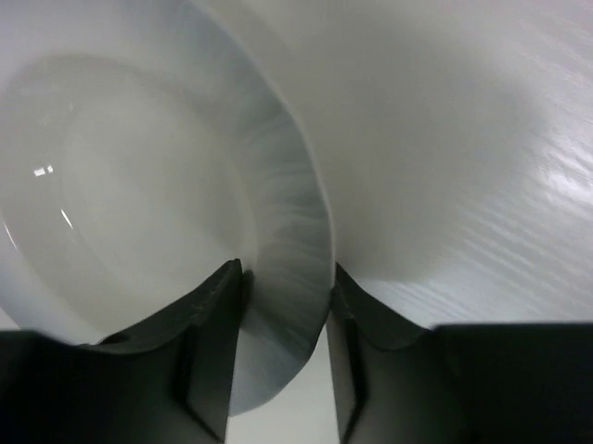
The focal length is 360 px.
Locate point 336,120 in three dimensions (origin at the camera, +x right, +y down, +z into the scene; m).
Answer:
(0.013, -0.034, 0.122)

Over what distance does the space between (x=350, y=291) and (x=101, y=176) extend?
0.380 ft

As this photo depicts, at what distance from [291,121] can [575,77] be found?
8.1 centimetres

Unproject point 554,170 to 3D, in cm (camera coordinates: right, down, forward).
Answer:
(7.8, -1.6, 10.8)

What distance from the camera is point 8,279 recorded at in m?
0.177

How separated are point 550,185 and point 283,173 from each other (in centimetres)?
8.4

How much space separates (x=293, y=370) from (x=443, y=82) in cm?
10.9

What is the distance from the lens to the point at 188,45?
118 mm

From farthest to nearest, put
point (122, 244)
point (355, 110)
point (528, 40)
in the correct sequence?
point (122, 244) → point (355, 110) → point (528, 40)

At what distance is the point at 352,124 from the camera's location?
0.398 ft

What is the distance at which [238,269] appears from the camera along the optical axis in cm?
13.3

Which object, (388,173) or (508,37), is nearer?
(508,37)

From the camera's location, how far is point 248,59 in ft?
0.385

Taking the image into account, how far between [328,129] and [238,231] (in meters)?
0.053

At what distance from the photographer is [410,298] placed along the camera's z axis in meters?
0.140

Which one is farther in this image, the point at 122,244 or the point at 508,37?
the point at 122,244

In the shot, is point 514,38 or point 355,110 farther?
point 355,110

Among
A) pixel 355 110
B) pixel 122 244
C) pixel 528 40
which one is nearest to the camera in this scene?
pixel 528 40

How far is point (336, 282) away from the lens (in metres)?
0.116

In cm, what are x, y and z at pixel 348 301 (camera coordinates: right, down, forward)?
(1.4, 2.1, 9.7)

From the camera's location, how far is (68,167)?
0.155 meters

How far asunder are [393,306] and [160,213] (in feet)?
0.338

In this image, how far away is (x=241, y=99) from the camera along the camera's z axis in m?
0.121
